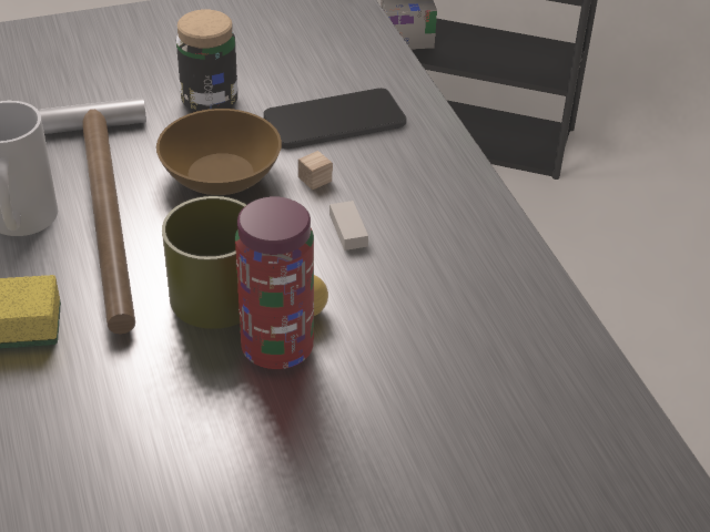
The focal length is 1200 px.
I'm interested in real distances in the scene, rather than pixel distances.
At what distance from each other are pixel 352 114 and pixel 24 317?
1.475 feet

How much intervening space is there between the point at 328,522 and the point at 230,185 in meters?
0.39

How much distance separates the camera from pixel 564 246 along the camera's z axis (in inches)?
84.90

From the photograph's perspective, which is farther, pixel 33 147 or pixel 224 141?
pixel 224 141

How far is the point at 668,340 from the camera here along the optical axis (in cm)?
198.6

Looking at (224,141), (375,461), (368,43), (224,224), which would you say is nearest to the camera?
(375,461)

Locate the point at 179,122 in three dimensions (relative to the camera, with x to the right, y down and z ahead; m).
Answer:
(-0.182, -0.149, 1.237)

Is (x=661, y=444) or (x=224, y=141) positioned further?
(x=224, y=141)

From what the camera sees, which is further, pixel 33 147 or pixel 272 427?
pixel 33 147

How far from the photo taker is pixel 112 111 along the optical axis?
1.28m

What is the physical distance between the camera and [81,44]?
4.643ft

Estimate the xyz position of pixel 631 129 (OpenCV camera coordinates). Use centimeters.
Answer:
(56.3, -27.9, 243.3)

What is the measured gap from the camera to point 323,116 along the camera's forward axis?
130.4 centimetres

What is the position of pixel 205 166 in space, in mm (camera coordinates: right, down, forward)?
(-155, -103, 1240)

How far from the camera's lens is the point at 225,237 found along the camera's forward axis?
110.6cm

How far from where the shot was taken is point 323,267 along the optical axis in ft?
3.72

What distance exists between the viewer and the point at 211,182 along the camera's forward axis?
116.1cm

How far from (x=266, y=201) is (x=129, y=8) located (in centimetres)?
61.0

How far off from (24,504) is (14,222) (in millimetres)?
296

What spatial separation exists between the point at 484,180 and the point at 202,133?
0.30 meters

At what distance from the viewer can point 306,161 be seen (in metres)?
1.22

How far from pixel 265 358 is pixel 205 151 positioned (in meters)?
0.32

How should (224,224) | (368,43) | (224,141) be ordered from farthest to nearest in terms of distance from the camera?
(368,43)
(224,141)
(224,224)
